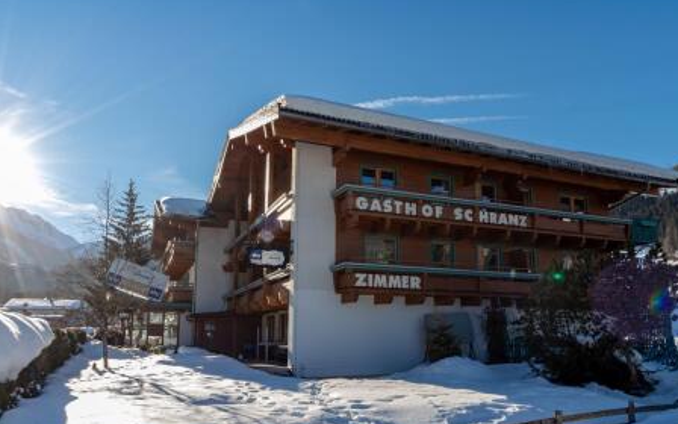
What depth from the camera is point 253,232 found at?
27.2 m

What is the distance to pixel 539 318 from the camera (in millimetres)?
18908

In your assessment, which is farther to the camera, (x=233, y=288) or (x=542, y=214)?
(x=233, y=288)

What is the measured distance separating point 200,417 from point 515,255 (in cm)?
1739

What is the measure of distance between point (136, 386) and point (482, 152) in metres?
14.9

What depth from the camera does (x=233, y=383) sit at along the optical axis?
16.7 m

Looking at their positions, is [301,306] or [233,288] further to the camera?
[233,288]

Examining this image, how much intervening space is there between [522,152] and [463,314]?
6935mm

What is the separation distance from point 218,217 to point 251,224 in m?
5.96

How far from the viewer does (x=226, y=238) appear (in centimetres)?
3416

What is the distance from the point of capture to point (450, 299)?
23.1 m

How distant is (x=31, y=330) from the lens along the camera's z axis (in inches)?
552

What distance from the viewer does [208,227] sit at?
33872 millimetres

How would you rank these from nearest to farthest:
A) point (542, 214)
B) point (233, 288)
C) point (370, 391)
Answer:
point (370, 391)
point (542, 214)
point (233, 288)

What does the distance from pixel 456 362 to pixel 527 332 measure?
2.62m

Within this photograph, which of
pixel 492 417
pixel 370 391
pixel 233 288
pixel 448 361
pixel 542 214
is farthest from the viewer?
pixel 233 288

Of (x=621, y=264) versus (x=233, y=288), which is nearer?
(x=621, y=264)

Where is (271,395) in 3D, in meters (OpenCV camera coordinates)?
(-1.63, 4.47, 14.87)

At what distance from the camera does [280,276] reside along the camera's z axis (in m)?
22.6

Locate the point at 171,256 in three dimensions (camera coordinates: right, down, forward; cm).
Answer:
(-1000, 271, 3759)

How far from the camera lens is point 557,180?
26311 mm

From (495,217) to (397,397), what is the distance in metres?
10.4

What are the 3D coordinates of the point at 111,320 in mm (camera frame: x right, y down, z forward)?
(-14509, 6953, 40095)
